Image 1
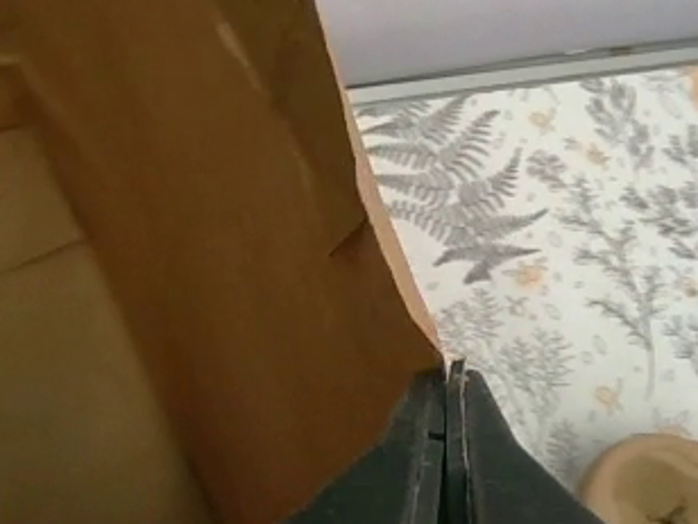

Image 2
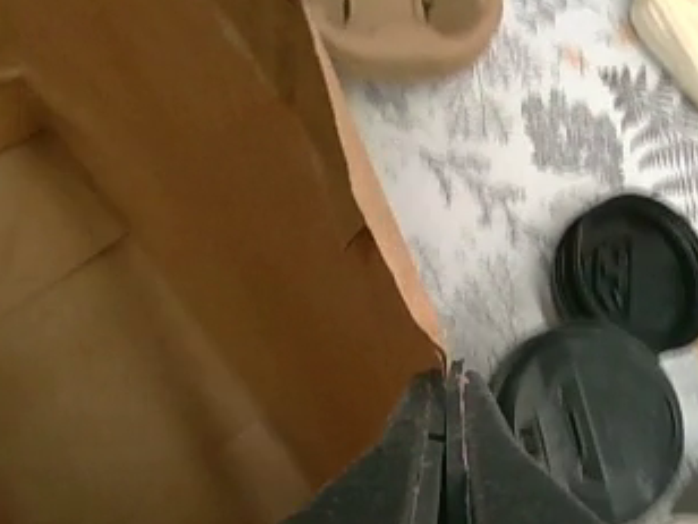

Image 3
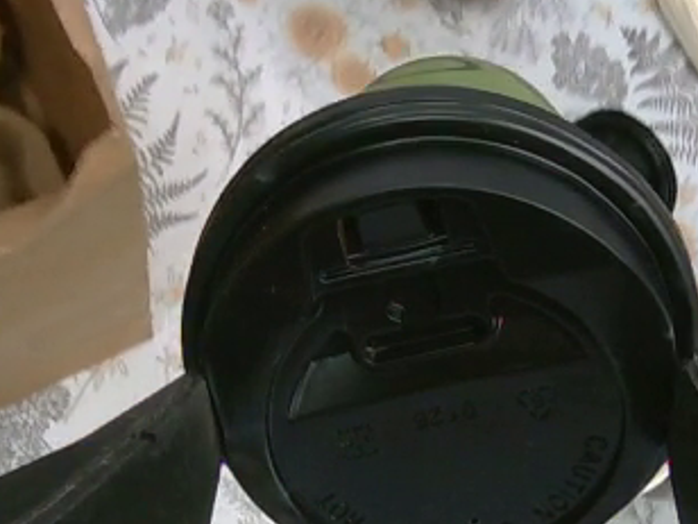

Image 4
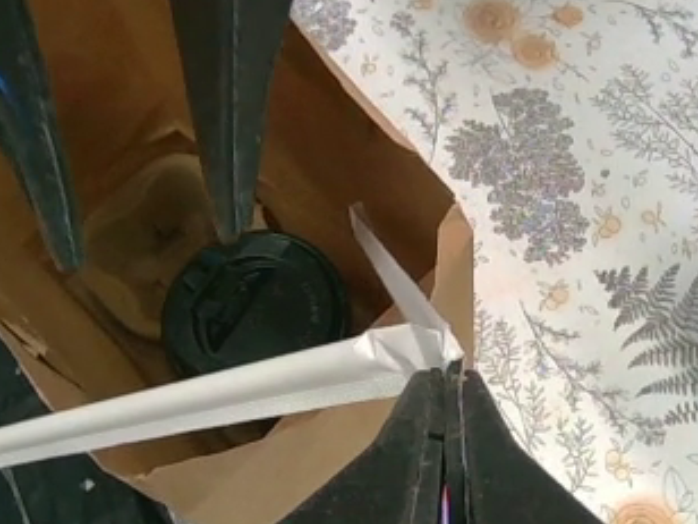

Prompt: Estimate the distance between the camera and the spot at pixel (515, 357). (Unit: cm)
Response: 54.0 cm

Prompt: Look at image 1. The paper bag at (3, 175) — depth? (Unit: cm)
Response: 35.4 cm

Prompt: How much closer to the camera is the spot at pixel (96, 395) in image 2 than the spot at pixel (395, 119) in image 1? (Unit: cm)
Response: 17.2 cm

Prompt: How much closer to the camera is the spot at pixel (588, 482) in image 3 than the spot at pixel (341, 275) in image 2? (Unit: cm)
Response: 4.7 cm

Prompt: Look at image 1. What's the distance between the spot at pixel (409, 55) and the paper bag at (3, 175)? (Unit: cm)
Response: 29.4 cm

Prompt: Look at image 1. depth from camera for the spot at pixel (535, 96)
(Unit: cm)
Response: 55.0 cm

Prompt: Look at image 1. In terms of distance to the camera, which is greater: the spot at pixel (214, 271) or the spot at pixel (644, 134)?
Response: the spot at pixel (644, 134)

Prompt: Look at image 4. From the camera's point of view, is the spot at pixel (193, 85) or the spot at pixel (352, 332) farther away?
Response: the spot at pixel (352, 332)

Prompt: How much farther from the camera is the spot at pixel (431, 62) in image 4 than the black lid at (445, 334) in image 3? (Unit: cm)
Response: 49.1 cm

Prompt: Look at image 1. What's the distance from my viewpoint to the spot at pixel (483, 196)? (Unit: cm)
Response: 51.4 cm

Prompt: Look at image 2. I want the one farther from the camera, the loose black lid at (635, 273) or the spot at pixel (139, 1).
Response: the loose black lid at (635, 273)

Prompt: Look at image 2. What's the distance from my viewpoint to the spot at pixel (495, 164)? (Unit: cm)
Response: 50.7 cm

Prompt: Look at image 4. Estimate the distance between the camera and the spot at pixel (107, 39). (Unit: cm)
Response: 47.3 cm

